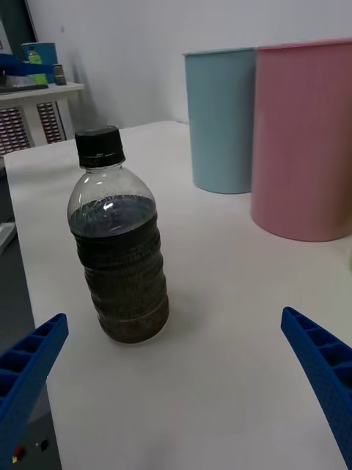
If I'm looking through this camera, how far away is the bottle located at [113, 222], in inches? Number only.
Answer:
7.8
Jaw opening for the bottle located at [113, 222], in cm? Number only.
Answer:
6.2
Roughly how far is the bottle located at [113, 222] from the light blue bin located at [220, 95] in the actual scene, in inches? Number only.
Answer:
12.7
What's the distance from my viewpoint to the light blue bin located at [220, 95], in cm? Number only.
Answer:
42.7
